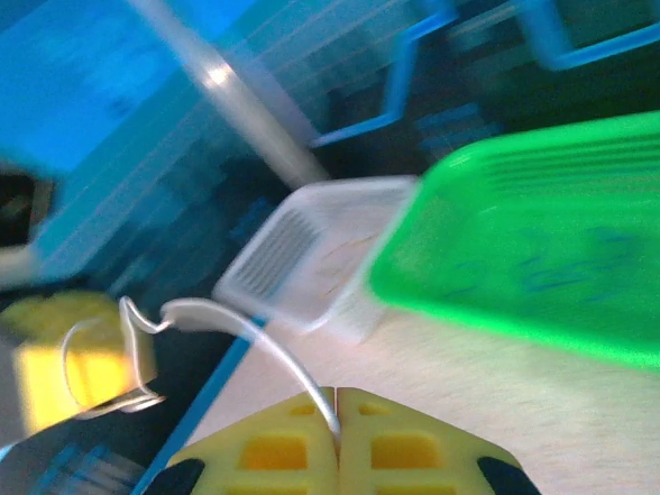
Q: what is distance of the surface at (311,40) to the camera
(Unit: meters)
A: 0.669
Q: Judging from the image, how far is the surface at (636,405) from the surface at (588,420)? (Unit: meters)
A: 0.039
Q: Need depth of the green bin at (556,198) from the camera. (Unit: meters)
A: 0.549
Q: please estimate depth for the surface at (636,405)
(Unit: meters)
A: 0.358
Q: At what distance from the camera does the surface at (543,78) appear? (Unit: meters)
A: 0.518
